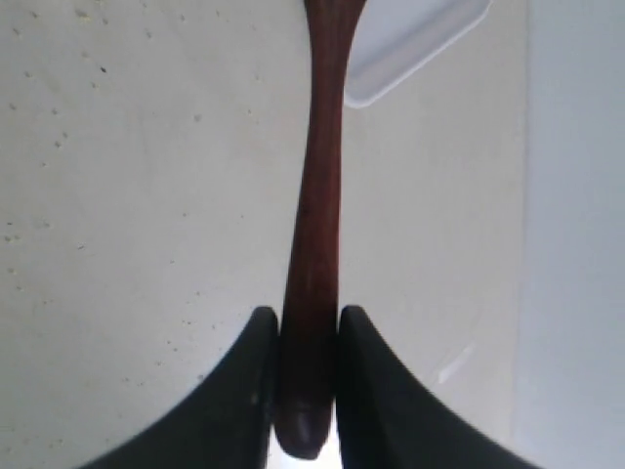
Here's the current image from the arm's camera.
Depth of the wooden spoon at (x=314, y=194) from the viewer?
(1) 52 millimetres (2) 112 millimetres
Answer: (2) 112 millimetres
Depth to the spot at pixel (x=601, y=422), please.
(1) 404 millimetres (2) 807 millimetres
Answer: (2) 807 millimetres
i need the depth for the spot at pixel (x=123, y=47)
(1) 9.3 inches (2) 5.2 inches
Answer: (1) 9.3 inches
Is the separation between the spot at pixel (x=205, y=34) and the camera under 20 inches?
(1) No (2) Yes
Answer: (2) Yes
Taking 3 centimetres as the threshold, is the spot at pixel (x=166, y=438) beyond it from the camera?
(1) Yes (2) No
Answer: (1) Yes
